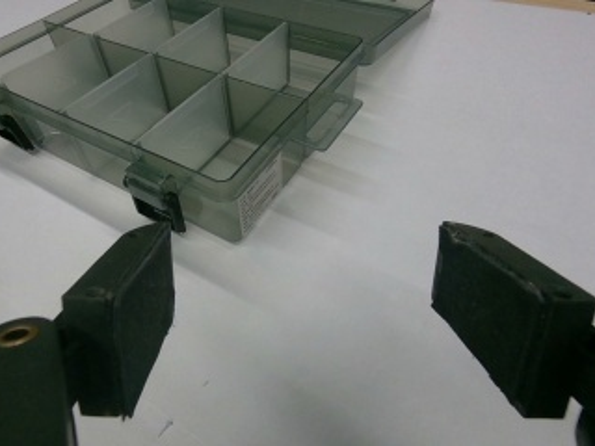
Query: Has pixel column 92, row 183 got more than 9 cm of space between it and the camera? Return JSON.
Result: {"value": true}
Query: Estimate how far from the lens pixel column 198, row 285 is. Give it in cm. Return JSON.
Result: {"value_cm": 17.1}
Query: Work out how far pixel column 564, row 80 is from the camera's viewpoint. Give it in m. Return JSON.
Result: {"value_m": 0.266}
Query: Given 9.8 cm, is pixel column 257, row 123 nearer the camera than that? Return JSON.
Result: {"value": false}
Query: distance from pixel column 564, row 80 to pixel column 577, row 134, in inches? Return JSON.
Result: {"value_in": 2.1}
